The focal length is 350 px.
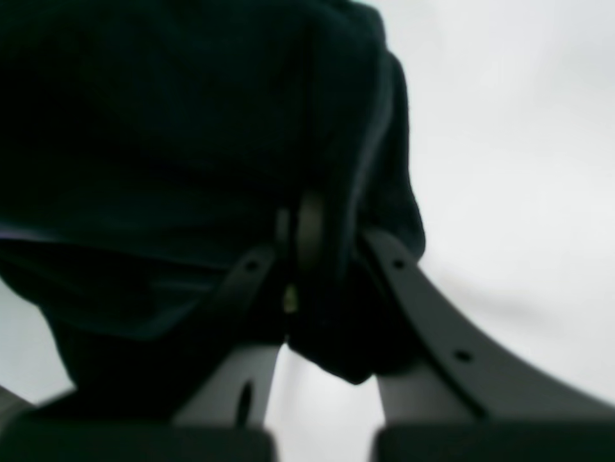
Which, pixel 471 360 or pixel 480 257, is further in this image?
pixel 480 257

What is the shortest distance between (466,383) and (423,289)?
0.03 m

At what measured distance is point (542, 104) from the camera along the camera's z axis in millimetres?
166

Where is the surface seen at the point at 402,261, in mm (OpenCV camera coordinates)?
(24, 8, 86)

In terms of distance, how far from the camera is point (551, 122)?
16.6cm

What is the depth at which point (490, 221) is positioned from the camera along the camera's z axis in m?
0.19

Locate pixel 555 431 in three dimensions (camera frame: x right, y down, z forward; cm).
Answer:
(2.7, 2.1, 3.6)

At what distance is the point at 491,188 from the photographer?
183 mm

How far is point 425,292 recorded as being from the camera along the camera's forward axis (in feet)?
0.24

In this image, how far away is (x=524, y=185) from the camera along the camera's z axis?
0.584ft

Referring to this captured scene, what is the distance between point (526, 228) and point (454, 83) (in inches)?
3.34

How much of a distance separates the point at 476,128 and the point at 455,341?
0.15 meters

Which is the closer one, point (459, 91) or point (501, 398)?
point (501, 398)

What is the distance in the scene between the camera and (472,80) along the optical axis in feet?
0.57

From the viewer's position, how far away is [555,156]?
0.17 m

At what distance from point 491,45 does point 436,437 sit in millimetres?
188
